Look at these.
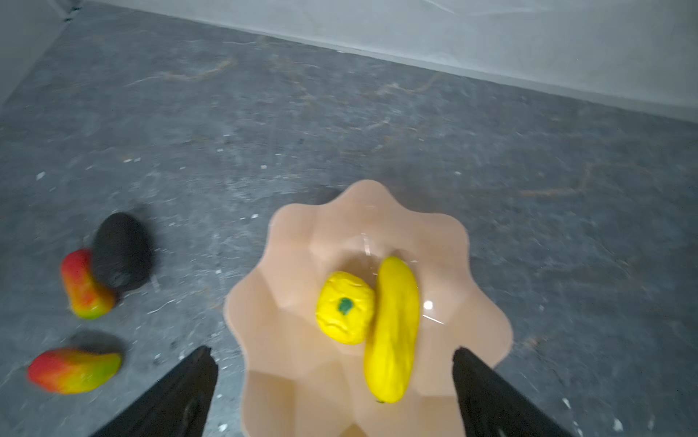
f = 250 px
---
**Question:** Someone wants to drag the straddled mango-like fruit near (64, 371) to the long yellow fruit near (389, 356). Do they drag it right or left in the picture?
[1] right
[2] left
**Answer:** 1

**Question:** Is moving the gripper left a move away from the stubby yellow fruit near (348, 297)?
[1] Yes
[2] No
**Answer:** 1

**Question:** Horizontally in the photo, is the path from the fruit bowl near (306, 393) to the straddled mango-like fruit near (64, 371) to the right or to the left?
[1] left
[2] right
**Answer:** 1

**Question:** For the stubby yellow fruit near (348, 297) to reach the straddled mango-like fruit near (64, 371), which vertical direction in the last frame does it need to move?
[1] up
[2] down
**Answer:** 2

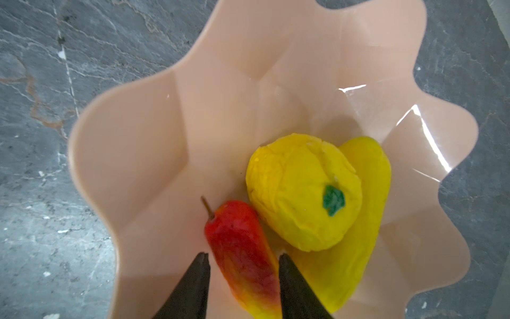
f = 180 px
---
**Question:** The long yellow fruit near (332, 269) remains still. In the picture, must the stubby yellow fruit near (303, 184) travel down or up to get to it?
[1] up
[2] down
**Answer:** 2

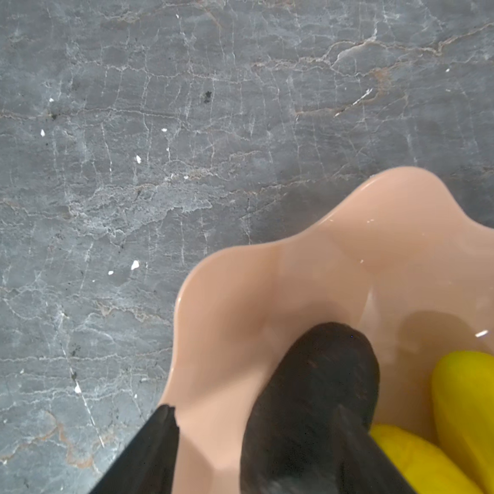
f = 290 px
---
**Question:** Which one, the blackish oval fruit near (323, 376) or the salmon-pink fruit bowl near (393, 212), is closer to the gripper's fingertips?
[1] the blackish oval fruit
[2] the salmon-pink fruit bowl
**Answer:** 1

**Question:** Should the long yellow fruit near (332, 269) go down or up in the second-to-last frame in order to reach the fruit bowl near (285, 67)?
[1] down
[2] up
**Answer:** 2

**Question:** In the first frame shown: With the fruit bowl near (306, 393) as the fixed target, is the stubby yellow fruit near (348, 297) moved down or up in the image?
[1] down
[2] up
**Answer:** 1

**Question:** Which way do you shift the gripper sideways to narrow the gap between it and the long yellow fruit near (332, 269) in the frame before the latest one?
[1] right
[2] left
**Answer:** 1

